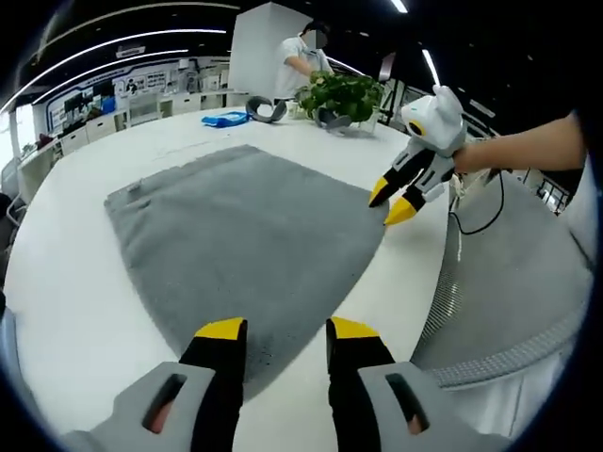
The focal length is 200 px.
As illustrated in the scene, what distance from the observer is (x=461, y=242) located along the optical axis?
0.295 meters

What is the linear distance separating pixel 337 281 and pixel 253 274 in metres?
0.084

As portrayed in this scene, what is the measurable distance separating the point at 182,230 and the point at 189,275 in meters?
0.067

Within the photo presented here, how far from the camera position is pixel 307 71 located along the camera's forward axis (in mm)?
1127

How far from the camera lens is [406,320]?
0.546ft

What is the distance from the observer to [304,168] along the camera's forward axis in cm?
38.8

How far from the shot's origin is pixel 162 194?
0.846 feet

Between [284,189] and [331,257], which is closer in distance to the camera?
[331,257]

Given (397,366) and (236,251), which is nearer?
(397,366)

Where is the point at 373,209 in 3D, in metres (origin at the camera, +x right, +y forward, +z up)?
(0.132, 0.312, 0.032)

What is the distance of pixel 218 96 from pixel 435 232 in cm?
415.9

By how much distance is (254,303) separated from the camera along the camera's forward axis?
0.161 meters

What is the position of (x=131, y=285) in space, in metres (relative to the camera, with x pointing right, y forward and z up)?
(-0.162, 0.144, -0.057)

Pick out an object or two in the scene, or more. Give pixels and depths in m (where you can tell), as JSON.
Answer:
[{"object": "flat grey terry towel", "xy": [240, 226], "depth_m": 0.229}, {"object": "round white table", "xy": [67, 282]}]

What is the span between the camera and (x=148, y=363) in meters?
0.098

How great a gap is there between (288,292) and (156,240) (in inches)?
6.20

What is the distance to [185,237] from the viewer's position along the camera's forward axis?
7.89 inches

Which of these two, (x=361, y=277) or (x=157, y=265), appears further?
(x=361, y=277)
